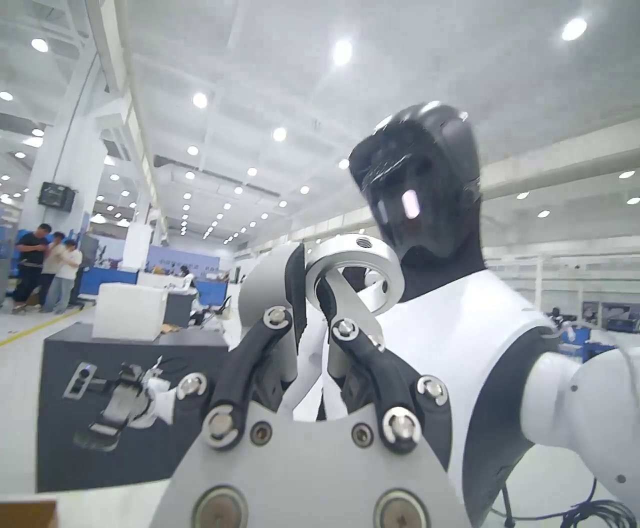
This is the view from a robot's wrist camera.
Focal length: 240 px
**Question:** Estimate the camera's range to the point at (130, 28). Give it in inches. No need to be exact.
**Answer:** approximately 130 inches

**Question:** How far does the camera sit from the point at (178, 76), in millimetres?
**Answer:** approximately 4084 millimetres

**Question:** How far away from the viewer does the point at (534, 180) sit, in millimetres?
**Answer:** approximately 4618 millimetres

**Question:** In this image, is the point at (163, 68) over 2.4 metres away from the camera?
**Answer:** yes

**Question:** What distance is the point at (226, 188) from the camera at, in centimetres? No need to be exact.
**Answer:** approximately 733 centimetres

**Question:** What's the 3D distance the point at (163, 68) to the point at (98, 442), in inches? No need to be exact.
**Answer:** approximately 225 inches

